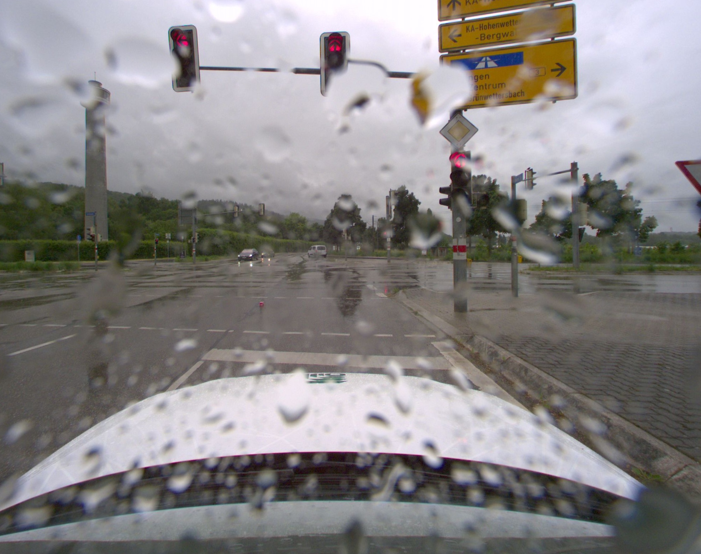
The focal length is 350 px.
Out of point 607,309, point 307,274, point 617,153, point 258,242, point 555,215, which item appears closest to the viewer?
point 617,153

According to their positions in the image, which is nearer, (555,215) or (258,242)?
(555,215)

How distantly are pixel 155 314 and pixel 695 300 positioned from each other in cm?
1304

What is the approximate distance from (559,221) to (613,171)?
5103 centimetres

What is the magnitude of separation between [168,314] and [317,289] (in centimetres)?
535

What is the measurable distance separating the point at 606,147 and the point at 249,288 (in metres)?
10.6

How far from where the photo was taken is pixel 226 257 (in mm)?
44770

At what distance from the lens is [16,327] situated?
245 inches

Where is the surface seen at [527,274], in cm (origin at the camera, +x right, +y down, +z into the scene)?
(842, -21, 1782)

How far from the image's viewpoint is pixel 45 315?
296 inches

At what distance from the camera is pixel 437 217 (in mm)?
7915

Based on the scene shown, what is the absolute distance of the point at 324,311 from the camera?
26.1 ft

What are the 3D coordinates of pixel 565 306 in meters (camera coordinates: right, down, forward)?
(4.89, 0.63, 8.70)

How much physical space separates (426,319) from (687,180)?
5.75m

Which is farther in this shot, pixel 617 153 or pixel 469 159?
pixel 617 153

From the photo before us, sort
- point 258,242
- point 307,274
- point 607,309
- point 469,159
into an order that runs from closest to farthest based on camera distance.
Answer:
1. point 469,159
2. point 607,309
3. point 307,274
4. point 258,242

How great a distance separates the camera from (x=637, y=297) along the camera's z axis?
33.5 feet

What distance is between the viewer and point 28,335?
5634mm

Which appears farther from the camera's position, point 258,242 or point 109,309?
point 258,242

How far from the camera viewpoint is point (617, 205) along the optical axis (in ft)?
119

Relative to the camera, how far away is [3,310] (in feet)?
26.4

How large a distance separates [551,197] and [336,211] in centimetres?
3195

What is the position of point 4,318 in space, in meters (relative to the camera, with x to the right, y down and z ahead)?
(-7.80, 0.95, 7.06)
